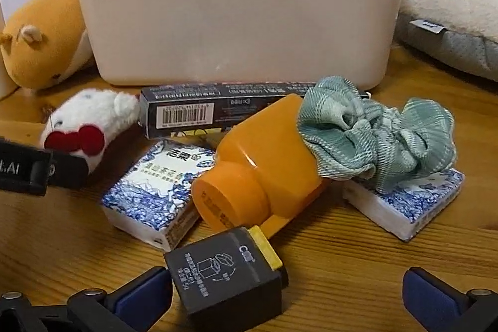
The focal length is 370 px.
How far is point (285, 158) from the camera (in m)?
0.18
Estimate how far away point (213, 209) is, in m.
0.18
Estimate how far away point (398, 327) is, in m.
0.15
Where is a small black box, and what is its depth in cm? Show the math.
Location: (228, 291)
Edges: (181, 303), (280, 260)
Size in the image = sqrt((280 - 181)^2 + (303 - 260)^2) = 108 px
True size ≈ 4.2 cm
Distance from the camera = focal length * true size / size in the image = 370 * 4.2 / 108 = 14.4 cm
